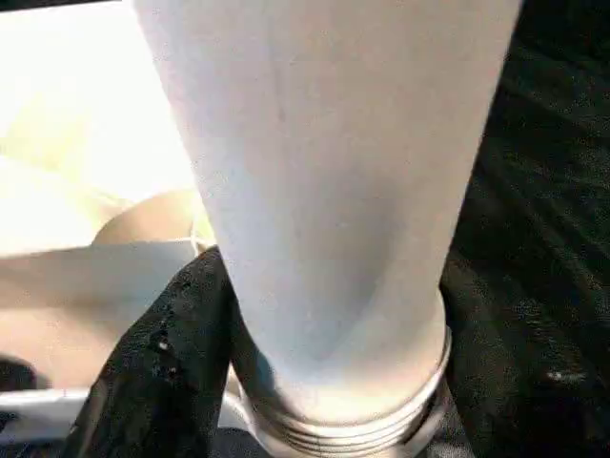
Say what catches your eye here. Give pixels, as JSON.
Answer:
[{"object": "corner leg", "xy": [323, 171]}]

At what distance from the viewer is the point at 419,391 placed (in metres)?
0.08
